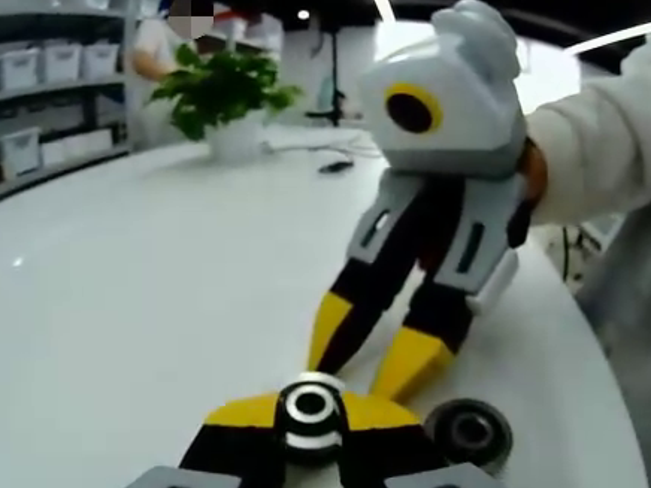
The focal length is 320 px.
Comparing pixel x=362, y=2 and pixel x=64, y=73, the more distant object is pixel x=362, y=2.
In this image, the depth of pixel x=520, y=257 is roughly 30 cm.
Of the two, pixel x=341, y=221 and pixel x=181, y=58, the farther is pixel x=181, y=58.
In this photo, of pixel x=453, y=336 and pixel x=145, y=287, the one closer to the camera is pixel x=453, y=336.
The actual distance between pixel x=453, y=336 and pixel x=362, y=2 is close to 523 cm.
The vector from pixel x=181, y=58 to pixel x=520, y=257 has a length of 79 cm.
